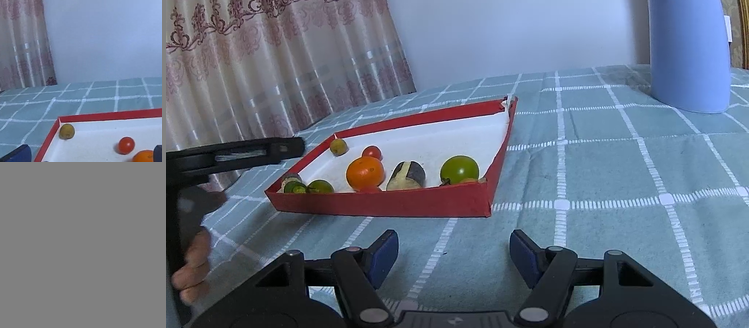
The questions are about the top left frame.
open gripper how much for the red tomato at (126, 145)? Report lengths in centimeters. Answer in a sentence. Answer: Side to side, the width of the red tomato at (126, 145) is about 2.6 cm.
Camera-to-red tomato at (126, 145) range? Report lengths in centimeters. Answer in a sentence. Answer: The depth of the red tomato at (126, 145) is 27.9 cm.
